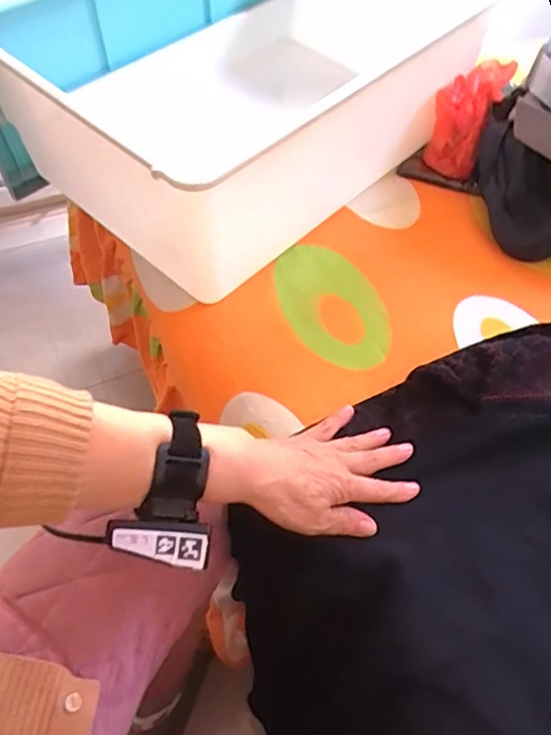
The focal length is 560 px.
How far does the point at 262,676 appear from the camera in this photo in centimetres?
50.5

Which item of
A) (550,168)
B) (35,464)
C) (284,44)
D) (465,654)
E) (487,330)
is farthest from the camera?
(284,44)

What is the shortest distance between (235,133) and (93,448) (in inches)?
32.71

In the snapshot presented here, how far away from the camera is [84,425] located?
332 mm

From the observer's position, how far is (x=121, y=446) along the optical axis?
0.34 m

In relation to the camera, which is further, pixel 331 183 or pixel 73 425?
pixel 331 183

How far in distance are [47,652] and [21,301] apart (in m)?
1.08

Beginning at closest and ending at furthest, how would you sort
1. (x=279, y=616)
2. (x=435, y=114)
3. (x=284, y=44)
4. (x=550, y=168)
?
(x=279, y=616), (x=550, y=168), (x=435, y=114), (x=284, y=44)

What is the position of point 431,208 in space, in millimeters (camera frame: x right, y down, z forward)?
(199, -203, 713)

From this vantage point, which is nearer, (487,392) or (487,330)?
(487,392)

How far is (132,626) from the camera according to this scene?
1.398 feet

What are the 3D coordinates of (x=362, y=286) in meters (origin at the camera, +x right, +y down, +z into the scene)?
(0.093, -0.087, 0.598)

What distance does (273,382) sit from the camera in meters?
0.57

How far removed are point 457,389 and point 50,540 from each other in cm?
37.6

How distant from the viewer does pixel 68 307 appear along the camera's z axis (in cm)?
126.0

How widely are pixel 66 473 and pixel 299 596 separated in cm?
23.0

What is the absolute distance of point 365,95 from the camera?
55.0 cm

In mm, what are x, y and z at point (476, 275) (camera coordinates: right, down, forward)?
(236, -108, 655)

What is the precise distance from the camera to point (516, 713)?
370 mm

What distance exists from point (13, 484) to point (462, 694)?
1.034 feet

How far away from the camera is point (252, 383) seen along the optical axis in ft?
1.89

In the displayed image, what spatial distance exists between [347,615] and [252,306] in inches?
12.58

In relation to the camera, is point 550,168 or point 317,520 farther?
point 550,168
